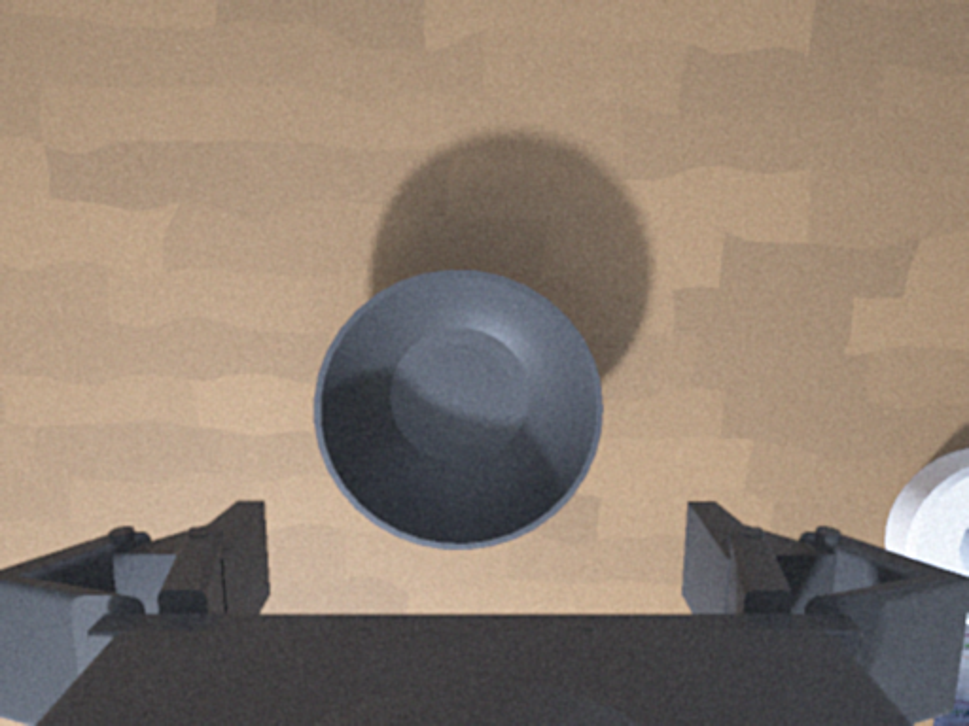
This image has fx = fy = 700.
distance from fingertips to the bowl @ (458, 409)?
187 mm
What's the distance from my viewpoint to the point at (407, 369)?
339 mm
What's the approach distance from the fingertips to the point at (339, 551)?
188 mm
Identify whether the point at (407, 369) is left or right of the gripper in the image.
Left
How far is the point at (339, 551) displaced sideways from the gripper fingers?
Left: 71 mm
